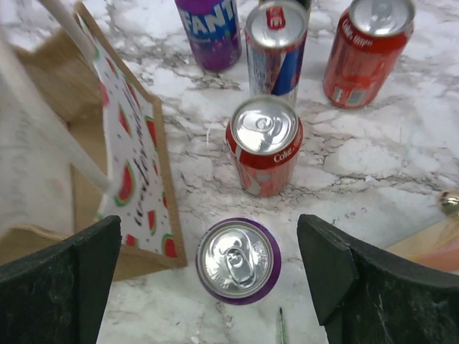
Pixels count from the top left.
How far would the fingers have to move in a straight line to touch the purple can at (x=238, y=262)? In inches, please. About 2.9 inches
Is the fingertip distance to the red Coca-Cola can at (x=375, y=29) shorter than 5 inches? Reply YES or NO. NO
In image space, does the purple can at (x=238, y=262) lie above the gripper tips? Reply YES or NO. NO
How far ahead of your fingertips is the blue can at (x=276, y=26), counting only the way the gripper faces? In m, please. About 0.174 meters
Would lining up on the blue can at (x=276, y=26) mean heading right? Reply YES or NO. YES
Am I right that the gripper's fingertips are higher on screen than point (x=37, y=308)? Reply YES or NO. YES
